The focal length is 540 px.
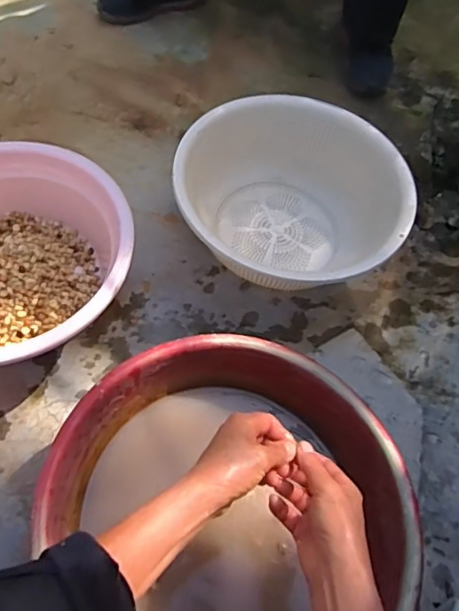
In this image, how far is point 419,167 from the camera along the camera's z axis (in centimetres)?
112.2

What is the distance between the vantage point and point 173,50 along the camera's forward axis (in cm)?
115.9

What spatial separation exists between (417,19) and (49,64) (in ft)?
2.883

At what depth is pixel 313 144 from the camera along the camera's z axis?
3.068 feet

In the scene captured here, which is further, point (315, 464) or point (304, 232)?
point (304, 232)

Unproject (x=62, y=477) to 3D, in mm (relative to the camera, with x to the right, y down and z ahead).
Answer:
(-184, 186, 598)

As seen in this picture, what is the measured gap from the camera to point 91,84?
1.093 meters

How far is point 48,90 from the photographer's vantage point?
1077 millimetres

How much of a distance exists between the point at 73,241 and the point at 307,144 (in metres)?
0.439

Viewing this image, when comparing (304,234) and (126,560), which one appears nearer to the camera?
(126,560)

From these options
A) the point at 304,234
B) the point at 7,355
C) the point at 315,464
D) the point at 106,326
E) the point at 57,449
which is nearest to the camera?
the point at 315,464

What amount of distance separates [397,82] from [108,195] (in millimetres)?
736

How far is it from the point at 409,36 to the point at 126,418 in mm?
1103

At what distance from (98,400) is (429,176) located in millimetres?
851

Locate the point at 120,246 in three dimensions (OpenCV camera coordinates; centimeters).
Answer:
(-15.5, -8.5, 74.9)

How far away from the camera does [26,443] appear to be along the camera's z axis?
736mm

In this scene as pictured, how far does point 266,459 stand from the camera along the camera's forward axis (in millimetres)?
497

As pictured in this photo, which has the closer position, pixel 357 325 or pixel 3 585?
pixel 3 585

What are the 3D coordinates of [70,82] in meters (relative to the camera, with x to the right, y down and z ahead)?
(-0.338, -0.474, 1.093)

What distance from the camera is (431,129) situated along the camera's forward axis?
3.708ft

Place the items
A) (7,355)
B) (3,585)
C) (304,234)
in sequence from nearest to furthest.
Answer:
(3,585) < (7,355) < (304,234)

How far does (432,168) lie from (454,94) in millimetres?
179

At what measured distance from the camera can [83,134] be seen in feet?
3.361
